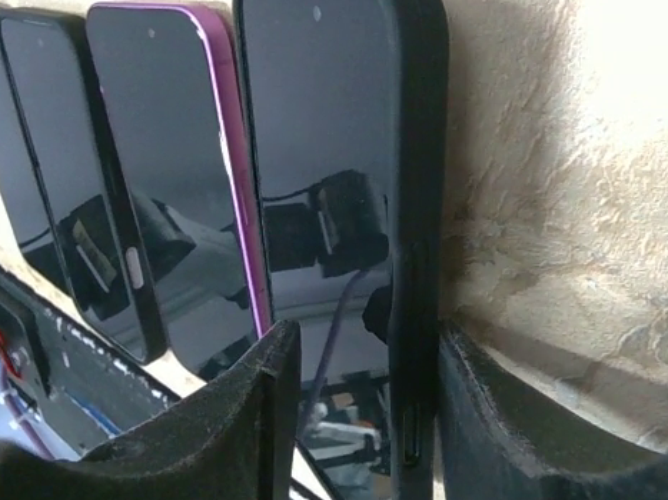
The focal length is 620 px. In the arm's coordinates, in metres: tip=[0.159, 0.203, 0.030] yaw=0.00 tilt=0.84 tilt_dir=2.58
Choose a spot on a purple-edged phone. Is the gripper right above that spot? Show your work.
Purple-edged phone: at (162, 43)
Spot straight below the gripper: (377, 324)
Gap right in the picture ≈ -0.087 m
Gap up in the picture ≈ 0.057 m
Picture right, in the arm's axes = (cos(yaw), sin(yaw)) = (cos(0.00), sin(0.00)) = (1.000, 0.000)
Picture up, in the arm's axes = (-sin(yaw), cos(yaw)) = (0.000, 1.000)
Move = gap right × picture right + gap up × picture up = -0.087 × (1.000, 0.000) + 0.057 × (0.000, 1.000) = (-0.087, 0.057) m
New position = tip + move = (0.159, 0.203) + (-0.087, 0.057) = (0.072, 0.260) m
Length of the move = √((-0.087)² + 0.057²) = 0.104 m
Lined up (within 0.02 m)? 0.104 ≥ 0.02, so no
